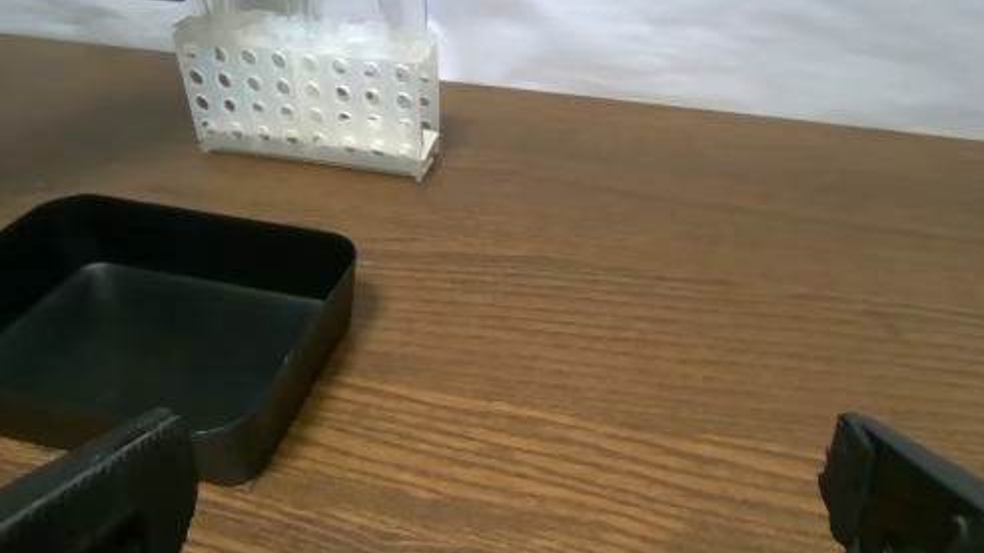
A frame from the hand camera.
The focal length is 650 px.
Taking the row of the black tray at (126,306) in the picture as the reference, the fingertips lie below it.
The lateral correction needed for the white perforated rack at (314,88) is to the left.
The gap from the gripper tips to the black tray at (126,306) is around 32.6 centimetres.
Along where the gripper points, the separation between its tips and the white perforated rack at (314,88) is 34.9 centimetres.
